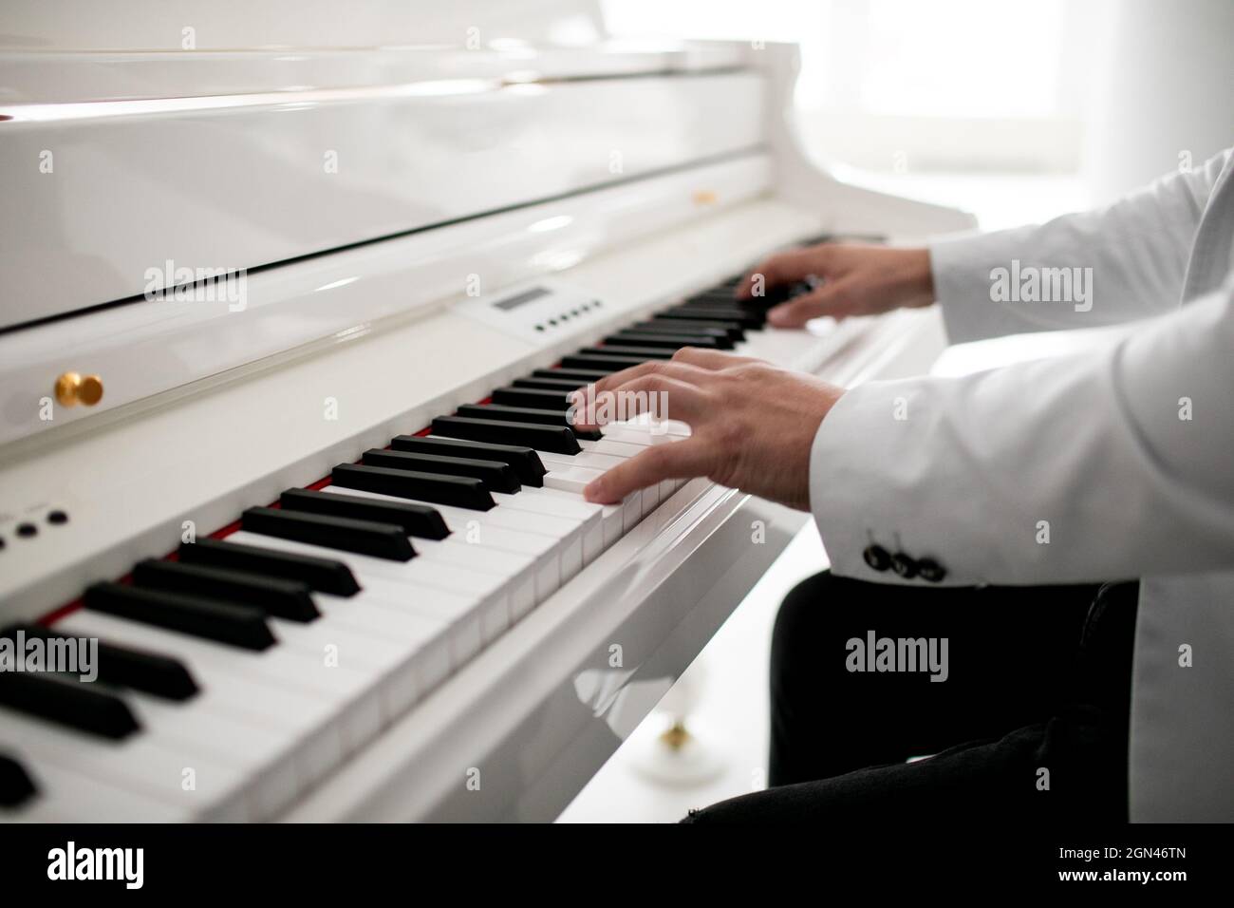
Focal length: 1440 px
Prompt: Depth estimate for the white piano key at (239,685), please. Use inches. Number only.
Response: 23.8

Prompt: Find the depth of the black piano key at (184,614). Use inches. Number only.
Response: 25.0

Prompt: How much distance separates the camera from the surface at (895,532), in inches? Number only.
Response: 28.4

